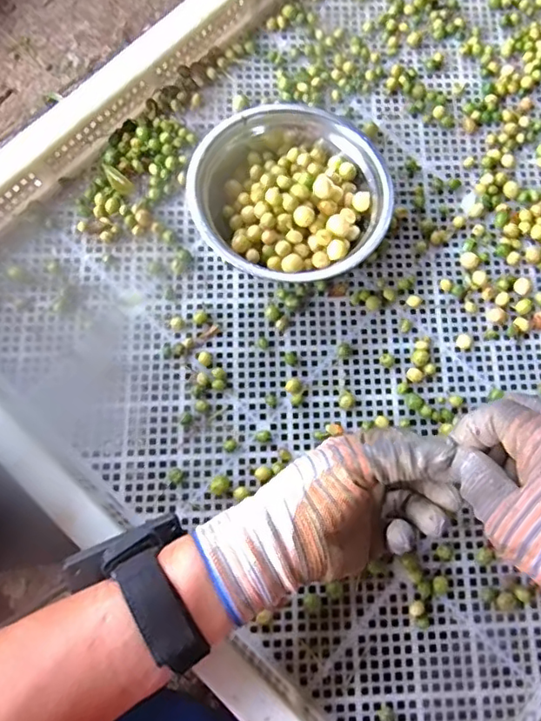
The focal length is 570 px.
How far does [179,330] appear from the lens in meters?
0.46

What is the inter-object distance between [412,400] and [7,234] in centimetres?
35.2

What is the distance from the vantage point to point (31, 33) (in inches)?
33.27

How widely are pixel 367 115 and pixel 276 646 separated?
0.43 metres

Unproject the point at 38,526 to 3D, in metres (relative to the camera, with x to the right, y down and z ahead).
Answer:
(-0.142, 0.101, 0.363)

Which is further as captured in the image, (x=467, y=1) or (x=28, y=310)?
(x=467, y=1)

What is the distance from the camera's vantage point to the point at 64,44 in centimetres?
84.2

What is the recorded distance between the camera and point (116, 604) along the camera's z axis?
0.30 meters

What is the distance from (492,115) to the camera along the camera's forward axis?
0.49m

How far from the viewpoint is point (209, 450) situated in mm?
432

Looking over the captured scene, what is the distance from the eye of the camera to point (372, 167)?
424 millimetres

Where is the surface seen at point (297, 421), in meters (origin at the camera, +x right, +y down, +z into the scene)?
(0.021, 0.046, 0.438)

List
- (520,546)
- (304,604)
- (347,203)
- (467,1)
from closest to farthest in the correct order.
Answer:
(520,546) < (304,604) < (347,203) < (467,1)

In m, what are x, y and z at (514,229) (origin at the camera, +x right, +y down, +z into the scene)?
(0.206, -0.111, 0.466)

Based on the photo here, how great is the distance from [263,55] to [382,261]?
0.730ft

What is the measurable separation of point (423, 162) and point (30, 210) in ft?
1.10

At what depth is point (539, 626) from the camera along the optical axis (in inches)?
15.56

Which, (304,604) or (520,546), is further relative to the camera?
(304,604)

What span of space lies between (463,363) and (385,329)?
0.220 feet

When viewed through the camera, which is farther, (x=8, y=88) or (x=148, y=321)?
(x=8, y=88)

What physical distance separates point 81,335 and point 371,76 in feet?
1.11

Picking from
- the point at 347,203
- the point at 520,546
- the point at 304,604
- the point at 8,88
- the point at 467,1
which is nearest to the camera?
the point at 520,546

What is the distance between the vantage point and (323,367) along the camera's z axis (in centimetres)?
44.8
